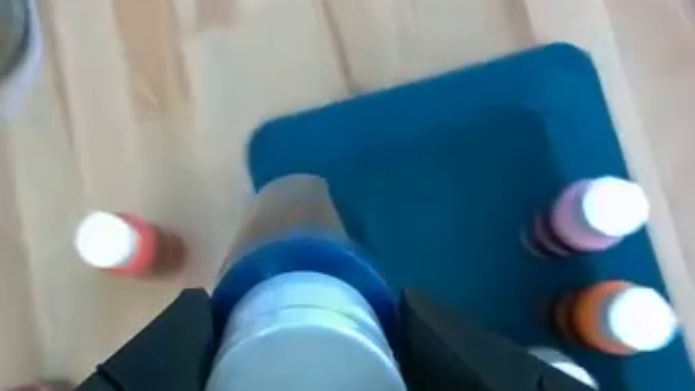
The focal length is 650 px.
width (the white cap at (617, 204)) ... 2.9 centimetres
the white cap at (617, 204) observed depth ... 28.4 centimetres
